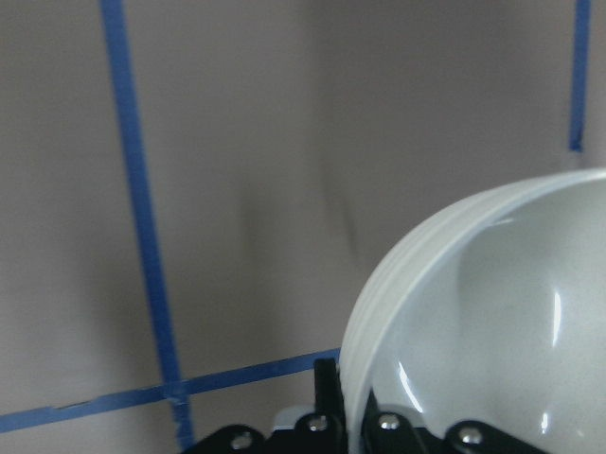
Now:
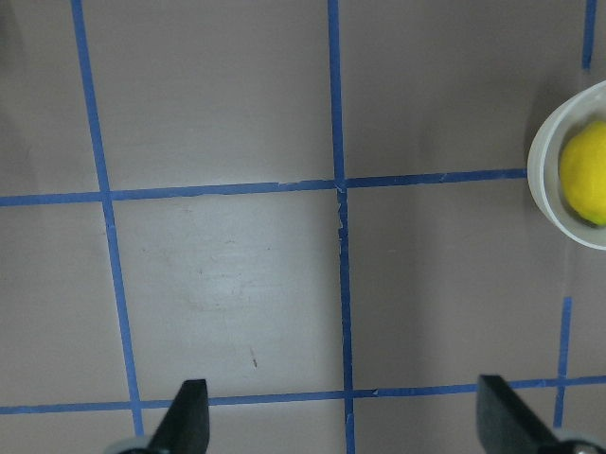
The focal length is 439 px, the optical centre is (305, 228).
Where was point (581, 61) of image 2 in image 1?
[562, 140]
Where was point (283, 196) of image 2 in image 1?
[75, 423]
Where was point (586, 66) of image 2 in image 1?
[569, 149]
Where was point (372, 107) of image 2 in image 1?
[221, 251]
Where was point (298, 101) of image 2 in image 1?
[74, 257]
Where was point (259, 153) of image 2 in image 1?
[13, 358]
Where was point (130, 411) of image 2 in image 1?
out of view
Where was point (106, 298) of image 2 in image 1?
out of view
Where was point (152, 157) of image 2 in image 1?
out of view
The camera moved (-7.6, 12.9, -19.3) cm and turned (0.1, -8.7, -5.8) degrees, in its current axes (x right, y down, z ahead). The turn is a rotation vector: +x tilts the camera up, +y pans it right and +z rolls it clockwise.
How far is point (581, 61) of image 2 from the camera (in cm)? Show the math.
Match in image 1: (562, 140)
Lens distortion: small
Without the rotation = (562, 140) rotated by (-0.1, 8.7, 5.8) degrees = (670, 164)
Disparity in y = 164 - 61 = 103 px
Pixels from centre = 164 - 228 = -64 px
Depth = (focal length × move down - pixels from centre × move ahead) / disparity = (439 × 12.9 - (-64) × (-19.3)) / 103 = (5663.1 - 1235.2) / 103 = 4427.9 / 103 = 43.0 cm
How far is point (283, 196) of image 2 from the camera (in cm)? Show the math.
Match in image 1: (75, 423)
Lens distortion: small
Without the rotation = (75, 423) rotated by (-0.1, 8.7, 5.8) degrees = (137, 392)
Disparity in y = 392 - 196 = 196 px
Pixels from centre = 392 - 228 = 164 px
Depth = (focal length × move down - pixels from centre × move ahead) / disparity = (439 × 12.9 - 164 × (-19.3)) / 196 = (5663.1 - (-3165.2)) / 196 = 8828.3 / 196 = 45.0 cm
